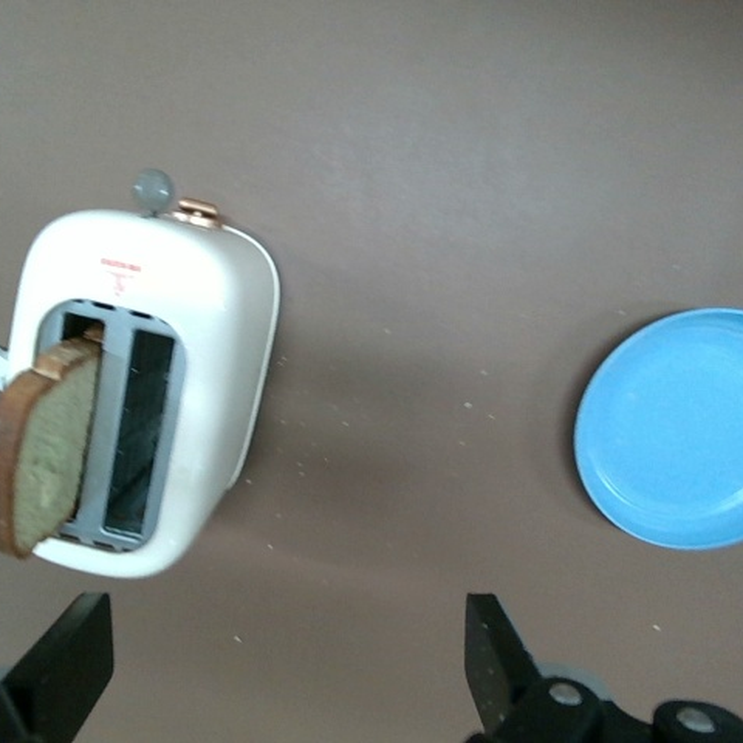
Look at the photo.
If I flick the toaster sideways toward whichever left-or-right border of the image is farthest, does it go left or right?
right
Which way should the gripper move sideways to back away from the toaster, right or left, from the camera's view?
right
